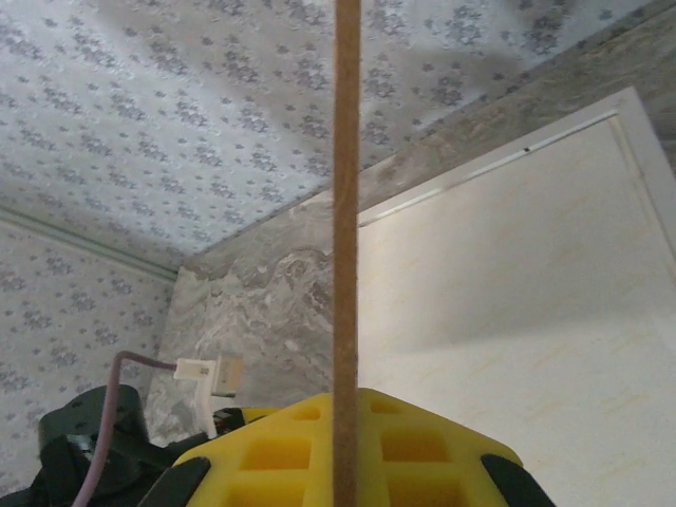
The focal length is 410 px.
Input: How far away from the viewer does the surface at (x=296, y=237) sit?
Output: The surface at (x=296, y=237) appears at a camera distance of 27.1 in.
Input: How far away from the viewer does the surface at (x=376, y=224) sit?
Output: The surface at (x=376, y=224) appears at a camera distance of 22.2 in.
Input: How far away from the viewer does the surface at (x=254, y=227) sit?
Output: The surface at (x=254, y=227) appears at a camera distance of 31.4 in.
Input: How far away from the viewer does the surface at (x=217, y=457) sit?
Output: The surface at (x=217, y=457) appears at a camera distance of 2.5 in.
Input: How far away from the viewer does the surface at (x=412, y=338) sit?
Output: The surface at (x=412, y=338) appears at a camera distance of 18.0 in.
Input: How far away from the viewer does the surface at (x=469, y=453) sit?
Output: The surface at (x=469, y=453) appears at a camera distance of 2.5 in.
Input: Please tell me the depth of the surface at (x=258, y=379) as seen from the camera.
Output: The surface at (x=258, y=379) is at a depth of 24.3 in.
